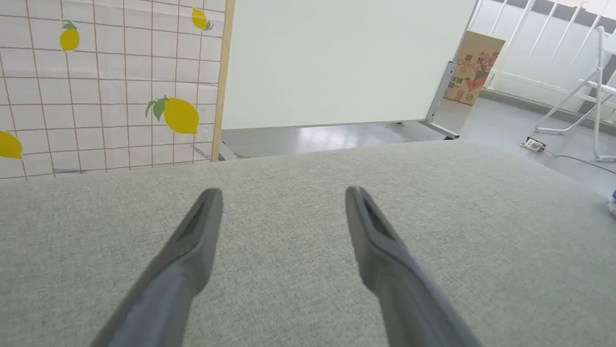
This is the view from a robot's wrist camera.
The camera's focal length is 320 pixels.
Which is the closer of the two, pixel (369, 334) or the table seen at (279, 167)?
Pixel (369, 334)
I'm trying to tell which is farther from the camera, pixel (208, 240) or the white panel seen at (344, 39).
The white panel seen at (344, 39)
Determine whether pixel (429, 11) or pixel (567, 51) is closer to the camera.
Pixel (429, 11)
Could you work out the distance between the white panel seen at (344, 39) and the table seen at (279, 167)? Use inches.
~37.0 in
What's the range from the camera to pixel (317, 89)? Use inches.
~44.8 in
